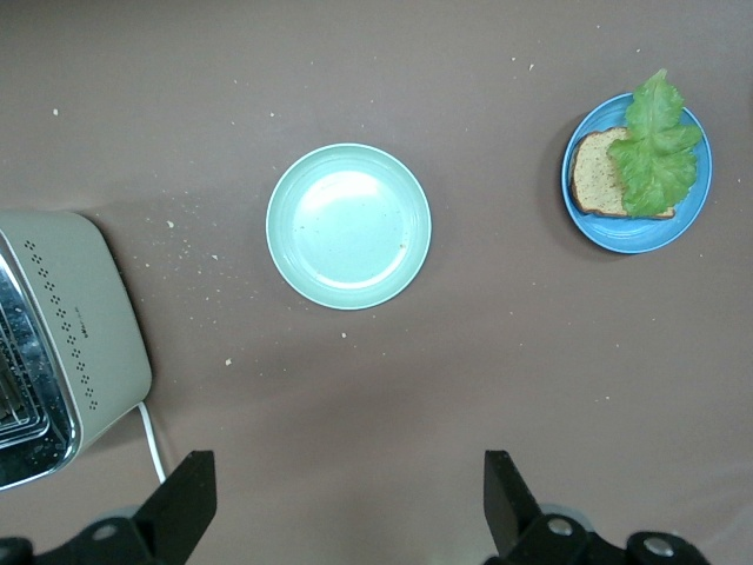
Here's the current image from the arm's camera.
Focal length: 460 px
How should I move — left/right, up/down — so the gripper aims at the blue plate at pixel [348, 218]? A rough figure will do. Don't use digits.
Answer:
three centimetres left and eleven centimetres up
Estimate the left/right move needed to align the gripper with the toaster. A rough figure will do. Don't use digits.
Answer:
twenty-seven centimetres left
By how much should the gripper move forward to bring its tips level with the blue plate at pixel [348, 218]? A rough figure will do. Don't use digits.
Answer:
forty-one centimetres
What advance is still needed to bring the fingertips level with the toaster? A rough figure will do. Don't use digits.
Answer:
twenty-five centimetres
